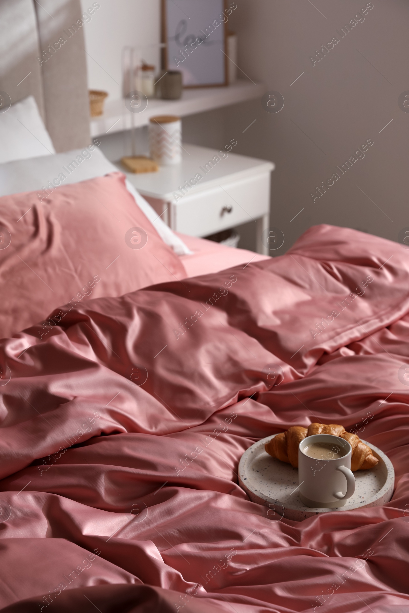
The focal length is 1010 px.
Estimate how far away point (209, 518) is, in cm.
151.0
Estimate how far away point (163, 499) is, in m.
1.559
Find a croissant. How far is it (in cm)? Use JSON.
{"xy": [297, 433], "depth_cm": 158.6}
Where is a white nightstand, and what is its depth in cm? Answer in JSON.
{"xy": [209, 192], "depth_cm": 280.6}
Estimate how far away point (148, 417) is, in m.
1.706
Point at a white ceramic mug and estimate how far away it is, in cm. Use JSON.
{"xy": [325, 474], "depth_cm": 151.6}
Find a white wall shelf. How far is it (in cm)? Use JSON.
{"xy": [173, 106], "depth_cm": 299.8}
